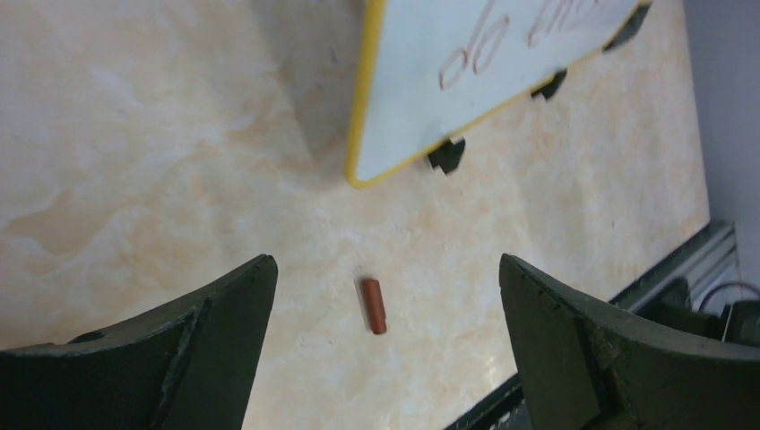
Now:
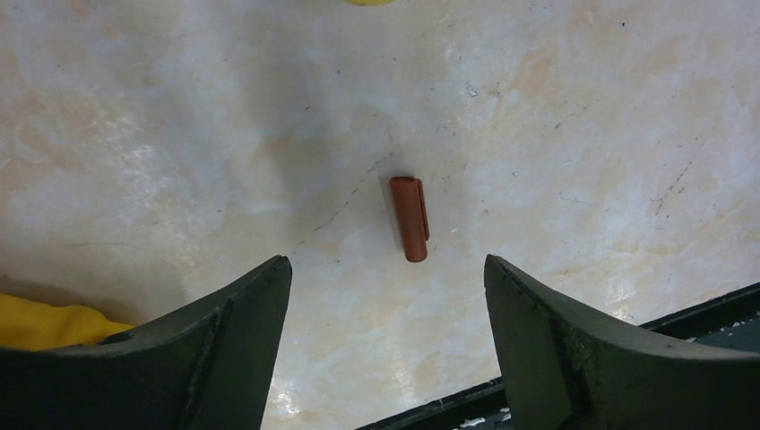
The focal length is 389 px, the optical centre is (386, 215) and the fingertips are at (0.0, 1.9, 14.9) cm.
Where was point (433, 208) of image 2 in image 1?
[385, 299]
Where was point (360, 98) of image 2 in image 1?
[343, 234]
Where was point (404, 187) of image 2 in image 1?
[371, 285]
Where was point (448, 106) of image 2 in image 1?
[387, 237]
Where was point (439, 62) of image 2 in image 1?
[381, 213]
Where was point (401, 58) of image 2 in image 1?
[363, 213]
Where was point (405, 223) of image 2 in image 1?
[372, 309]
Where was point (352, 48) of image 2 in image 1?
[339, 209]
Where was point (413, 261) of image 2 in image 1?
[379, 333]
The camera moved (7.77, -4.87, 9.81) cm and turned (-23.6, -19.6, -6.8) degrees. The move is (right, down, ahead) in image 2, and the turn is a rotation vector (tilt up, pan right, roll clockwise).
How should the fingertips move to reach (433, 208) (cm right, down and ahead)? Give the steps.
In image 1: (385, 299)
Lens distortion: small
Without the rotation = (385, 299) rotated by (23.6, 19.6, 6.8) degrees = (524, 143)
Parallax in x = 524 − 433 = 91 px
Pixels from centre = 524 − 386 = 138 px
Depth = (focal length × move right − pixels from centre × move ahead) ÷ parallax = (389 × 7.77 − 138 × 9.81) ÷ 91 = (3022.53 − 1353.78) ÷ 91 = 1668.75 ÷ 91 = 18.3 cm
Right of the camera = (x − centre x) × depth ÷ focal length = (433 − 386) × 18.3 ÷ 389 = 2.2 cm
Down from the camera = (y − centre y) × depth ÷ focal length = (208 − 215) × 18.3 ÷ 389 = -0.3 cm
Offset = (right, down, depth) − fingertips = (2.2, -0.3, 18.3) − (0.0, 1.9, 14.9) = (2.2, -2.2, 3.4) cm
Would closing now pinch that exact spot? no
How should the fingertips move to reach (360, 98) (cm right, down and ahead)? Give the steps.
In image 1: (343, 234)
Lens distortion: small
Without the rotation = (343, 234) rotated by (23.6, 19.6, 6.8) degrees = (490, 67)
Parallax in x = 490 − 360 = 130 px
Pixels from centre = 490 − 386 = 104 px
Depth = (focal length × move right − pixels from centre × move ahead) ÷ parallax = (389 × 7.77 − 104 × 9.81) ÷ 130 = (3022.53 − 1020.24) ÷ 130 = 2002.29 ÷ 130 = 15.4 cm
Right of the camera = (x − centre x) × depth ÷ focal length = (360 − 386) × 15.4 ÷ 389 = -1.0 cm
Down from the camera = (y − centre y) × depth ÷ focal length = (98 − 215) × 15.4 ÷ 389 = -4.6 cm
Offset = (right, down, depth) − fingertips = (-1.0, -4.6, 15.4) − (0.0, 1.9, 14.9) = (-1.0, -6.5, 0.5) cm
Would closing now pinch that exact spot? no
